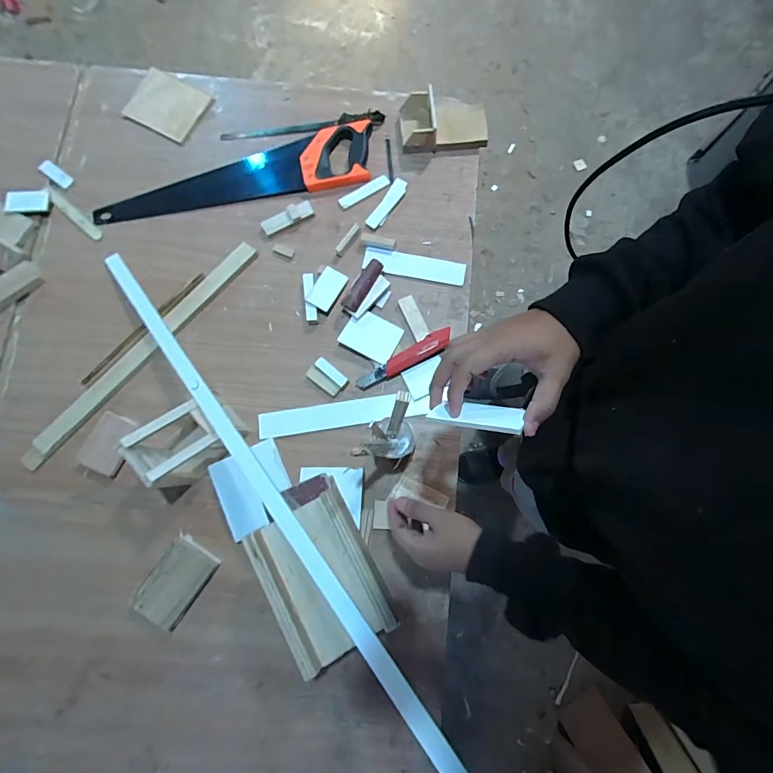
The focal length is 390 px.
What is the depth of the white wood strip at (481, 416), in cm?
36.0
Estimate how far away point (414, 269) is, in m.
0.713
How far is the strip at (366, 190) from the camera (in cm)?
74.5
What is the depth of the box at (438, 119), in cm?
74.9
